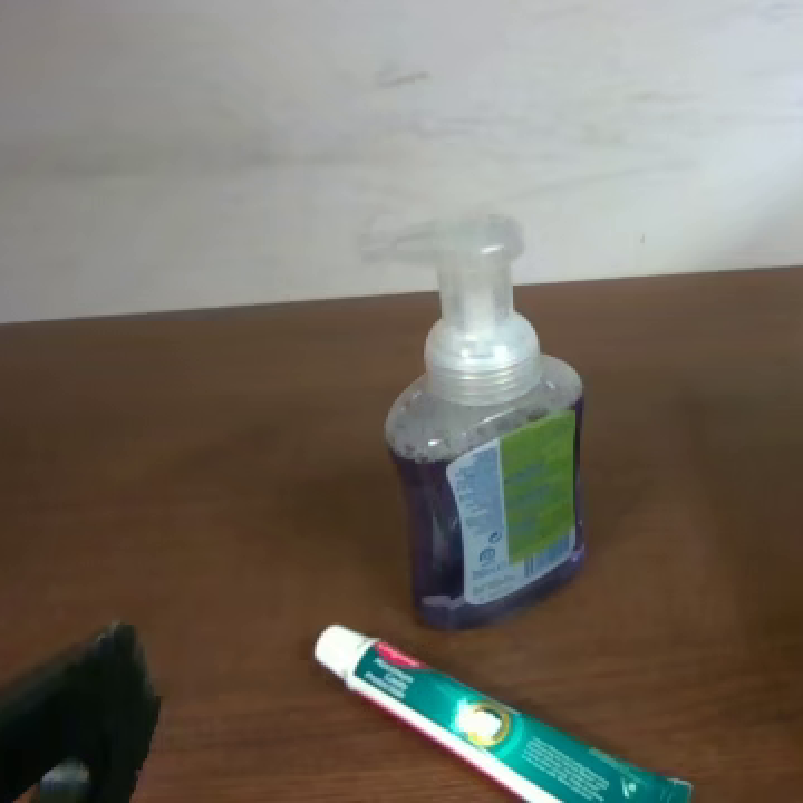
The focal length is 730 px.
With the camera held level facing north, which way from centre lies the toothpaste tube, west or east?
east
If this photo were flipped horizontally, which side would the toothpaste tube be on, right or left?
left
